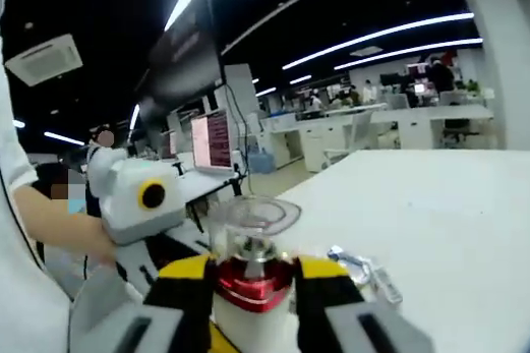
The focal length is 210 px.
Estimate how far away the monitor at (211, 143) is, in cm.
84.0
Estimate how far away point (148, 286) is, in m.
0.124
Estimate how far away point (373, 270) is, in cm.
28.5
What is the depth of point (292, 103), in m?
5.594
